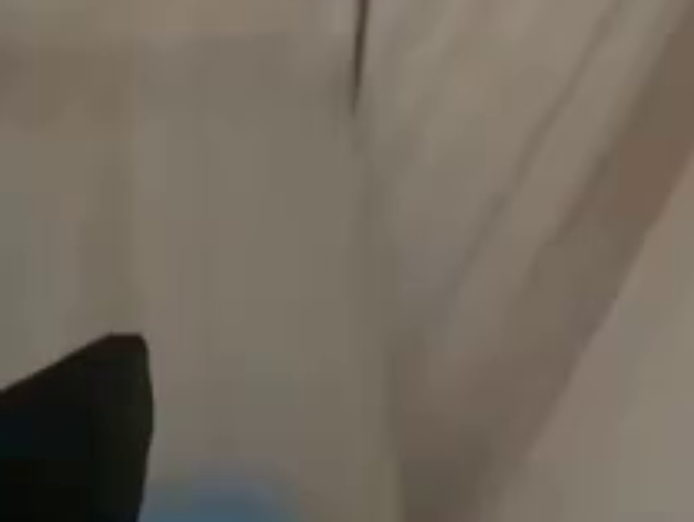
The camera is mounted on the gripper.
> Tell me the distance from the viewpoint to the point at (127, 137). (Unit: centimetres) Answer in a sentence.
The depth of the point at (127, 137) is 32.8 centimetres.
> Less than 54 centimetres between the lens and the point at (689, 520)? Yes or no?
Yes
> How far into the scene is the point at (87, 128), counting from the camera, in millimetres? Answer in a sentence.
From the lens, the point at (87, 128) is about 328 millimetres away.
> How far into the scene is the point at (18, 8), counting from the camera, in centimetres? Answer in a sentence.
In this image, the depth of the point at (18, 8) is roughly 38.4 centimetres.
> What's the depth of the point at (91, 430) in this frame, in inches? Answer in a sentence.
Seen from the camera, the point at (91, 430) lies at a depth of 3.6 inches.
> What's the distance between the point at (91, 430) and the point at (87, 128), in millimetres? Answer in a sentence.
The actual distance between the point at (91, 430) and the point at (87, 128) is close to 250 millimetres.
